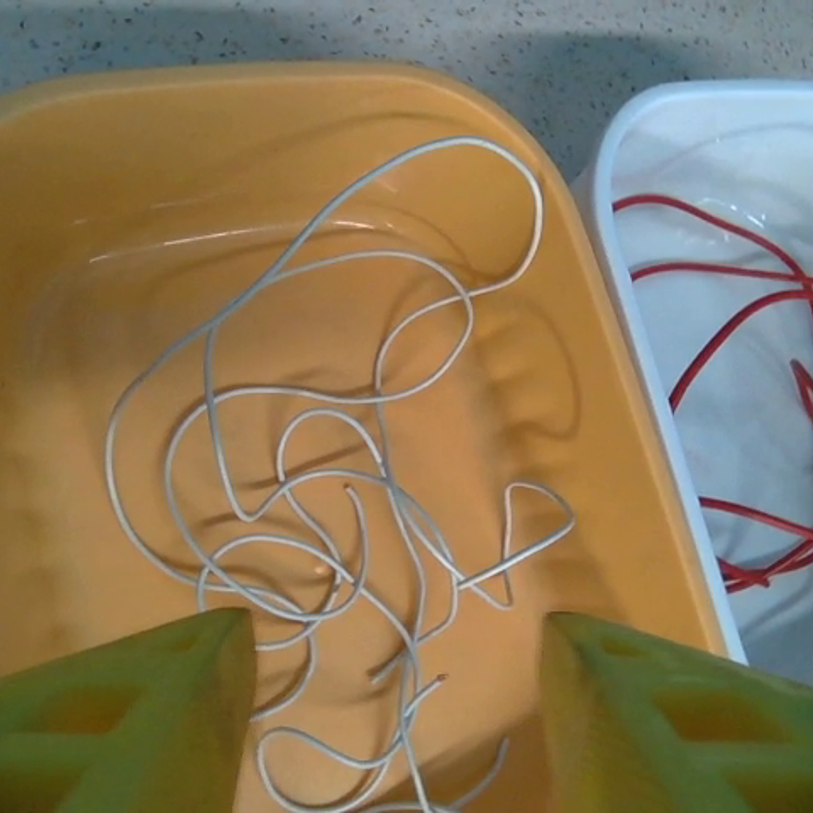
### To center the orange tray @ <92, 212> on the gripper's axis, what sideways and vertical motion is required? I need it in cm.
8.0 centimeters left and 4.0 centimeters up

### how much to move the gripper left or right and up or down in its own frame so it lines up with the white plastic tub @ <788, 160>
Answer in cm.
15.5 centimeters right and 4.2 centimeters up

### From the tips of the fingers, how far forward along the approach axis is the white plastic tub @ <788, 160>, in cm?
About 21.3 centimeters

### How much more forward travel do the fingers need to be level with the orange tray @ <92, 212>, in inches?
About 4.2 inches

